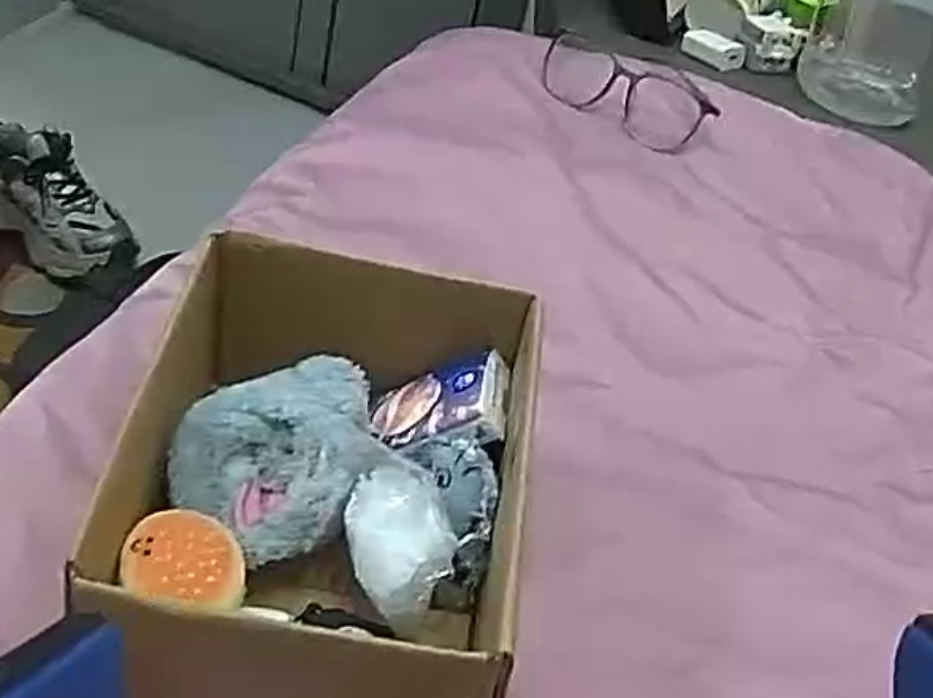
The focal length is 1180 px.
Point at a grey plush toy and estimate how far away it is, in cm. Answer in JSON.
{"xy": [266, 456], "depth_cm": 48.6}
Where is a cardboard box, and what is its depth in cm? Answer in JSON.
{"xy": [257, 306], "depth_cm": 55.0}
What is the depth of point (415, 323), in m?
0.550
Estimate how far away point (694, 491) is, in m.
0.591
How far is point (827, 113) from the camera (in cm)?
101.5
